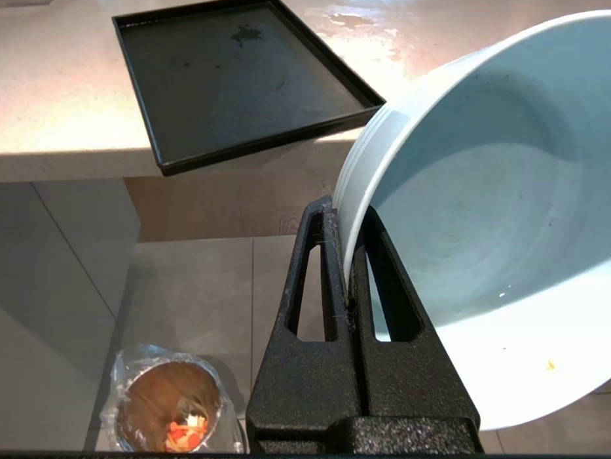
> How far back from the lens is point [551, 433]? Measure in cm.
104.3 centimeters
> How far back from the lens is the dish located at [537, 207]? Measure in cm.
20.3 centimeters
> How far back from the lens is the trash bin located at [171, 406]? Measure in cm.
93.7 centimeters
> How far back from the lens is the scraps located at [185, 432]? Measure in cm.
96.1 centimeters
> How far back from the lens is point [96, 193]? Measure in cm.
103.9 centimeters
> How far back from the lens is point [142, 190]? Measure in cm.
161.4 centimeters
